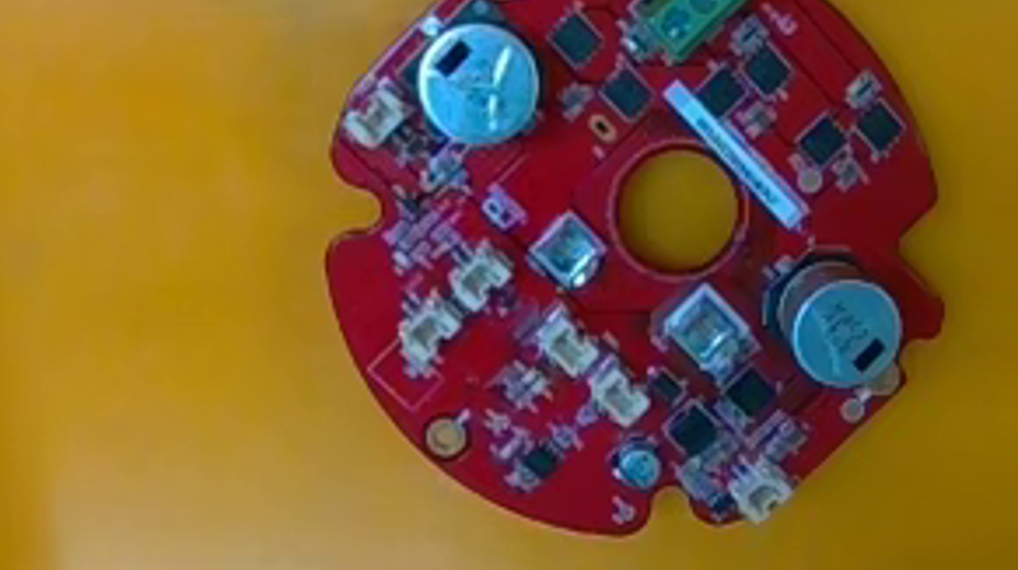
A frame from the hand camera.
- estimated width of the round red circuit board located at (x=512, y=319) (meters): 0.091
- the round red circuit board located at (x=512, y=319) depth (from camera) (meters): 0.210
